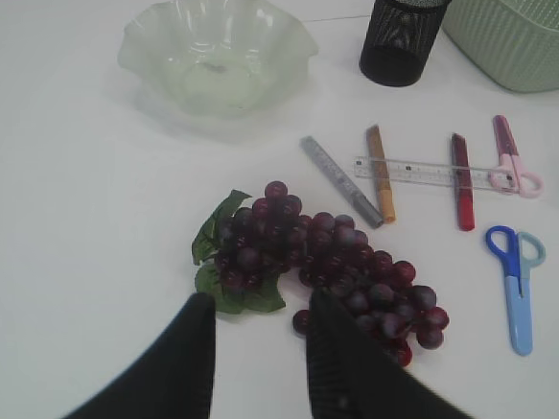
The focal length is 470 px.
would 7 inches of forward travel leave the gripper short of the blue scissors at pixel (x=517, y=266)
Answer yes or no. Yes.
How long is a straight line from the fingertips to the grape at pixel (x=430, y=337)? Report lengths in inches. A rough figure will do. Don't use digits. Ten inches.
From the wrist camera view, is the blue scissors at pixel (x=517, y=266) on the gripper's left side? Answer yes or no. No.
